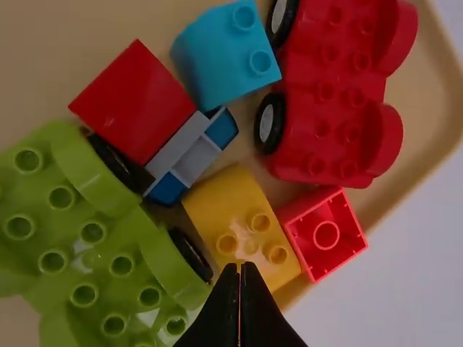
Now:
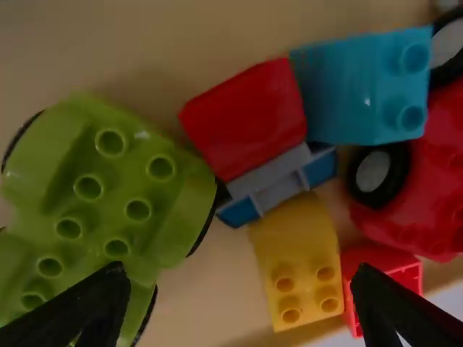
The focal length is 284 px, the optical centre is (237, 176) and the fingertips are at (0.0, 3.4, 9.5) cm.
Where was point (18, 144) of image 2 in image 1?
out of view
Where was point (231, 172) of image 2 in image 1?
[145, 155]
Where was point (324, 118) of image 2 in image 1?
[205, 88]
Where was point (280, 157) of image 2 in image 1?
[181, 129]
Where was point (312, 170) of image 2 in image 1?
[214, 132]
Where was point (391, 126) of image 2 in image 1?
[250, 75]
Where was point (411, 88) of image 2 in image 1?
[253, 40]
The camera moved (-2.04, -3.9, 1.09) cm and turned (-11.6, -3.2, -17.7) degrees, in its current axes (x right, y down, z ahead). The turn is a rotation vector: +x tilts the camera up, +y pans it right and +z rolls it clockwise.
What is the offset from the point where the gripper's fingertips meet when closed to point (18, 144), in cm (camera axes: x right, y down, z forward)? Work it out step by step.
Same point in image 1: out of view, so can't triangulate
Depth: about 8.1 cm
Right of the camera = (x - centre x) * depth / focal length = (18 - 237) * 8.1 / 284 = -6.2 cm
Down from the camera = (y - centre y) * depth / focal length = (144 - 176) * 8.1 / 284 = -0.9 cm
From the fingertips = (right, down, depth) - fingertips = (-6.2, -0.9, 8.1) - (0.0, 3.4, 9.5) = (-6.2, -4.3, -1.4) cm
If I closed now, would that point be between the fingertips? no
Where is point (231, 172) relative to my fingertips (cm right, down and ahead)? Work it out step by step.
Same point in image 1: (145, 155)
Lens distortion: small
Without the rotation = (145, 155) rotated by (11.6, 3.2, 17.7) degrees = (178, 71)
Disparity in y = 71 - 172 = -101 px
Pixels from centre = 71 - 176 = -105 px
Depth = (focal length * move down - pixels from centre * move ahead) / disparity = (284 * (-3.9) - (-105) * 1.09) / (-101) = (-1107.6 - (-114.45)) / (-101) = -993.15 / (-101) = 9.8 cm
Right of the camera = (x - centre x) * depth / focal length = (231 - 237) * 9.8 / 284 = -0.2 cm
Down from the camera = (y - centre y) * depth / focal length = (172 - 176) * 9.8 / 284 = -0.1 cm
From the fingertips = (right, down, depth) - fingertips = (-0.2, -0.1, 9.8) - (0.0, 3.4, 9.5) = (-0.2, -3.5, 0.3) cm
If I closed now, would that point be between the fingertips? no
